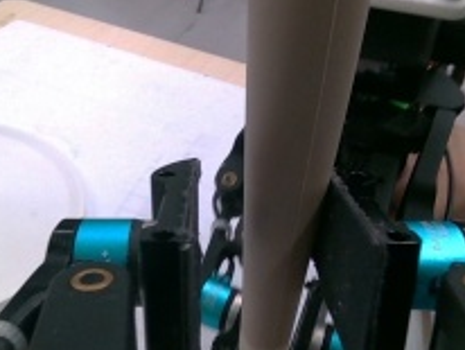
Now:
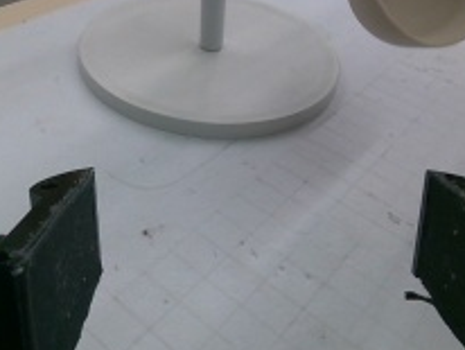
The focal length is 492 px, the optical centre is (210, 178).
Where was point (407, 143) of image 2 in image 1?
hidden
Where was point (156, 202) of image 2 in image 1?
out of view
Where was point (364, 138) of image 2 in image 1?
hidden
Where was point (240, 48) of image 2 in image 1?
out of view
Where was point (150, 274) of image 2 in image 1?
out of view
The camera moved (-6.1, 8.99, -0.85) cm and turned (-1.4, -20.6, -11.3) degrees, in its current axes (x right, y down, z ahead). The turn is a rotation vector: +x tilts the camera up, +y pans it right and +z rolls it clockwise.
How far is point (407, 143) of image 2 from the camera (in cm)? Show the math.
Match in image 1: hidden, so can't triangulate
Depth by eye ≈ 34.7 cm
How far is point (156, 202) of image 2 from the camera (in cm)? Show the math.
Match in image 1: out of view, so can't triangulate
Depth by eye ≈ 28.4 cm
